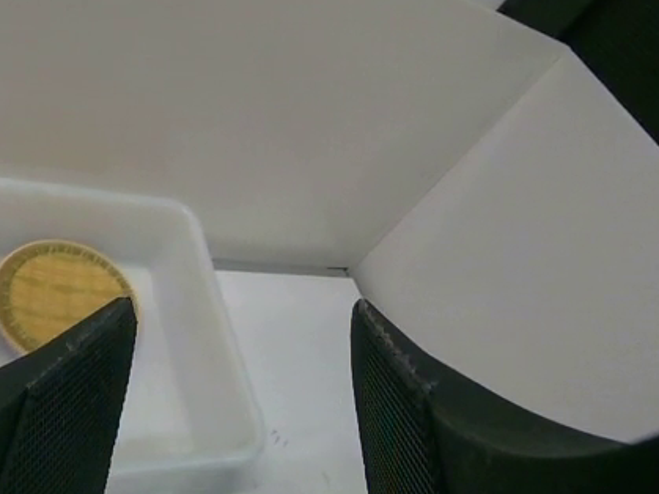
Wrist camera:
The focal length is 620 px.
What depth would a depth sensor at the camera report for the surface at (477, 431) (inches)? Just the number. 2.9
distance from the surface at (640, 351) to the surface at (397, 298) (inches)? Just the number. 16.6
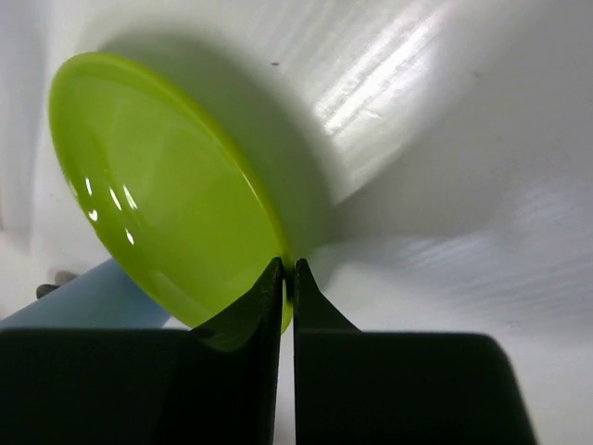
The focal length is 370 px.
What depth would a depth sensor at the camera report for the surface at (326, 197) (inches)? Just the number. 5.4
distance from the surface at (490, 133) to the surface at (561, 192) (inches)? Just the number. 1.0
